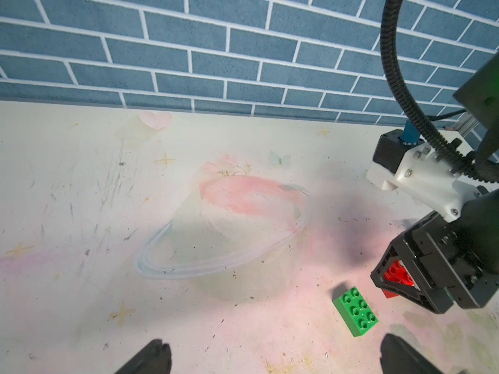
> Say how far the tool tip is from the dark blue brick at pixel (x=172, y=29). Answer in cm. Digits only.
42.5
> Does the small green lego brick at pixel (x=352, y=305) lie closer than 40 cm to the tips of the claw? Return a boolean.
True
